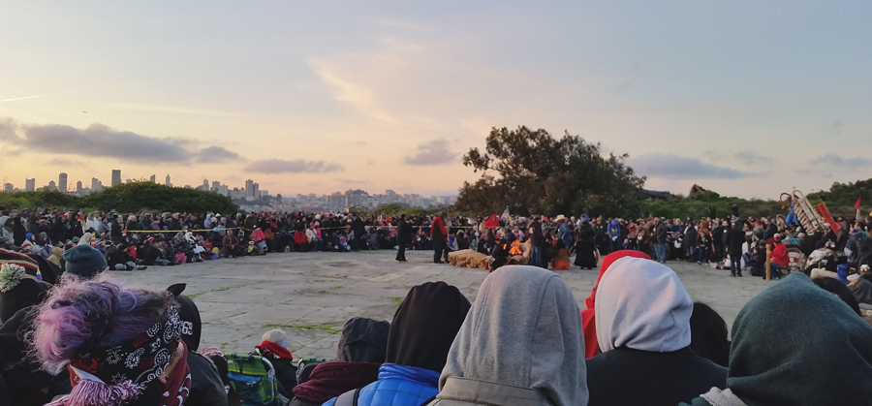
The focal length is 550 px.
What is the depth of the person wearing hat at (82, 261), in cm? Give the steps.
Edges: (64, 261), (106, 261)
Actual span ≈ 28.2 cm
Span in the image = 106 − 64 = 42 px
Distance from the camera = focal length × actual span ÷ span in the image = 550 × 28.2 ÷ 42 = 369.3 cm
